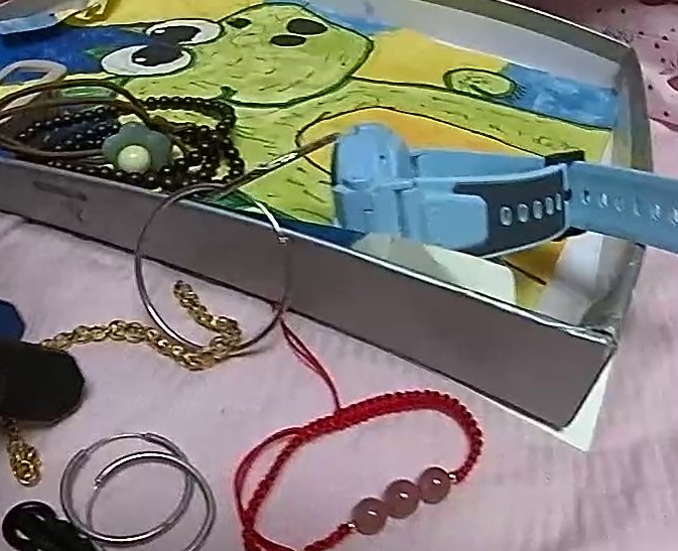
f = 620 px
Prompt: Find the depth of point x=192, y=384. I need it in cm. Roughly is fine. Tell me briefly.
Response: Looking through the camera, point x=192, y=384 is about 15 cm away.

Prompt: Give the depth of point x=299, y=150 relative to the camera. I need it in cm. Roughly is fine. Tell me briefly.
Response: The camera sees point x=299, y=150 at a depth of 24 cm.

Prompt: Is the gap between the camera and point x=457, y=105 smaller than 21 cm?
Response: no

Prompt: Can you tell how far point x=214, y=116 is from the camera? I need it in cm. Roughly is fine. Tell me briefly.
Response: The distance between the lens and point x=214, y=116 is 26 cm.

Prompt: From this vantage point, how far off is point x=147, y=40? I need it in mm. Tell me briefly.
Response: Relative to the camera, point x=147, y=40 sits at a depth of 339 mm.

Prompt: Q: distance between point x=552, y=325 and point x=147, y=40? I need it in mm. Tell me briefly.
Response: The direct distance between point x=552, y=325 and point x=147, y=40 works out to 294 mm.

